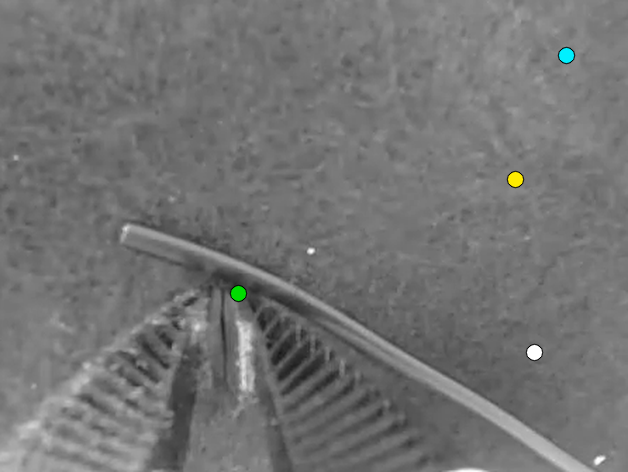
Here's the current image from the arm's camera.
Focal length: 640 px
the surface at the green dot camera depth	11.5 cm
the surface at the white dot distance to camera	12.5 cm
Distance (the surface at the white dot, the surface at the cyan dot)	5.5 cm
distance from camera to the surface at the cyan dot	10.9 cm
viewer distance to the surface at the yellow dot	11.5 cm
